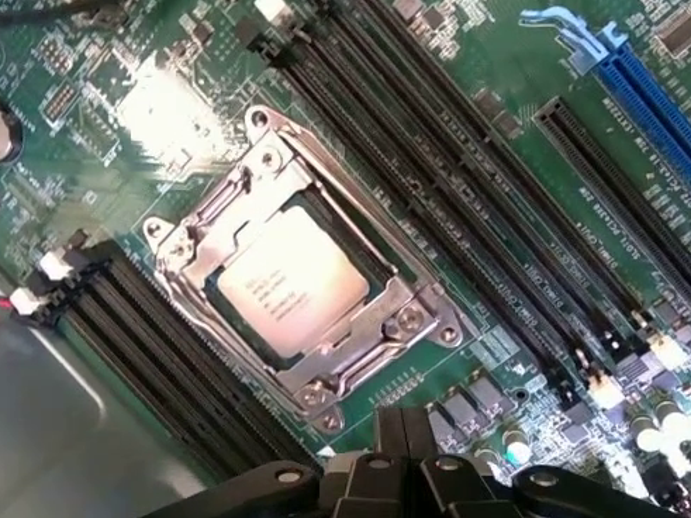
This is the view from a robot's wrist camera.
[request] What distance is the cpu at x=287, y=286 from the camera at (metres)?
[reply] Roughly 0.186 metres from the viewpoint.
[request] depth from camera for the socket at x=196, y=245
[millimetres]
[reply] Roughly 194 millimetres from the viewpoint.
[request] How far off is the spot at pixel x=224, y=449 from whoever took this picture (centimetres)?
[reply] 21.3 centimetres, roughly.
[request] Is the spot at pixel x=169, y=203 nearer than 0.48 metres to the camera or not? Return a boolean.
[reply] True
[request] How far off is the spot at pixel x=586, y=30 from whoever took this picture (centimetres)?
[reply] 14.3 centimetres or so.
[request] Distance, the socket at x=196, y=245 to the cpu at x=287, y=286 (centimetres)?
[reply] They're about 3.6 centimetres apart.
